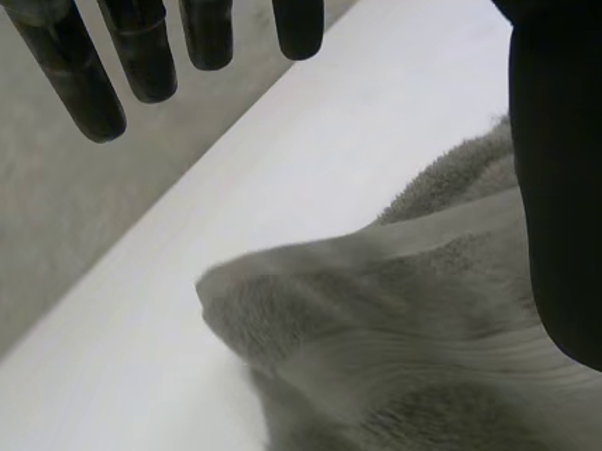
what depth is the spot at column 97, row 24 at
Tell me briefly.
The spot at column 97, row 24 appears at a camera distance of 64.9 cm.

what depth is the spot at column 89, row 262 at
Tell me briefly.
The spot at column 89, row 262 appears at a camera distance of 68.4 cm.

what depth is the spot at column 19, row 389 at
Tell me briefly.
The spot at column 19, row 389 appears at a camera distance of 56.9 cm.

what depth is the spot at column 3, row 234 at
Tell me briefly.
The spot at column 3, row 234 appears at a camera distance of 63.4 cm.

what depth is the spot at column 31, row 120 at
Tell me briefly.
The spot at column 31, row 120 appears at a camera distance of 63.1 cm.

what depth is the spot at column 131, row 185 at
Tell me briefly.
The spot at column 131, row 185 appears at a camera distance of 69.9 cm.

